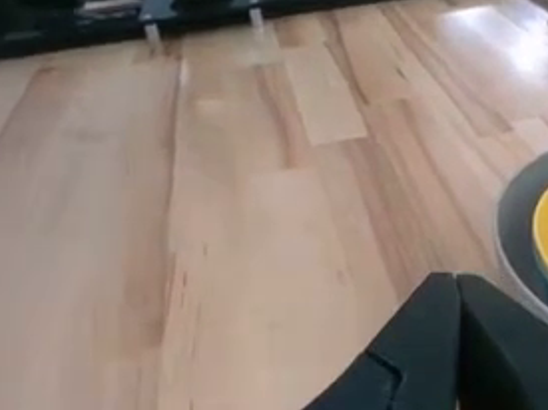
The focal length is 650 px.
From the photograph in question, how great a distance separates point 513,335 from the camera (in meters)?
0.077

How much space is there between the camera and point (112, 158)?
1.590ft

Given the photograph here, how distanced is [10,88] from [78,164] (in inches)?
7.50

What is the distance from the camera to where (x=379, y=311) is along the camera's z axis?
307mm

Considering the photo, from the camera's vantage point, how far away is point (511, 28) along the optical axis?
0.579 metres

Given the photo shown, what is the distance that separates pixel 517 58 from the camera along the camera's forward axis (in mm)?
521

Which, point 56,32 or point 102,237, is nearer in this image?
point 102,237

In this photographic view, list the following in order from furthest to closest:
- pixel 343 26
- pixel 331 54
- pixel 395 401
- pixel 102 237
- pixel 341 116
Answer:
pixel 343 26 → pixel 331 54 → pixel 341 116 → pixel 102 237 → pixel 395 401

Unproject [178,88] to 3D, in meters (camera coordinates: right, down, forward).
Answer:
(-0.077, -0.099, 0.573)

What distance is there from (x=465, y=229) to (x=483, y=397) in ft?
0.916

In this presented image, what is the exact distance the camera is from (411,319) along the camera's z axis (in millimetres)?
83

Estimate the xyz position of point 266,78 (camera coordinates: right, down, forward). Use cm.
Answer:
(-0.4, -10.8, 56.3)

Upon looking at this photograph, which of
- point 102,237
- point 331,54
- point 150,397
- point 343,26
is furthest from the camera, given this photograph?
point 343,26

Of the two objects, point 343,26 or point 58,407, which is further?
point 343,26

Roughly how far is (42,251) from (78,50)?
0.354 metres

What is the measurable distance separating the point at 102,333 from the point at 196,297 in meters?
0.045

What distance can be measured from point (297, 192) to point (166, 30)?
357 mm

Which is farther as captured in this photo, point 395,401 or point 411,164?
point 411,164

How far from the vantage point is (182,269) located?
362mm

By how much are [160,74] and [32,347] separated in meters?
0.330

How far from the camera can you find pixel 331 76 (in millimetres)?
546

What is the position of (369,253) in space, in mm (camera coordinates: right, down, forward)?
(52, 26, 343)

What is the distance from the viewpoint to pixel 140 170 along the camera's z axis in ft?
1.522
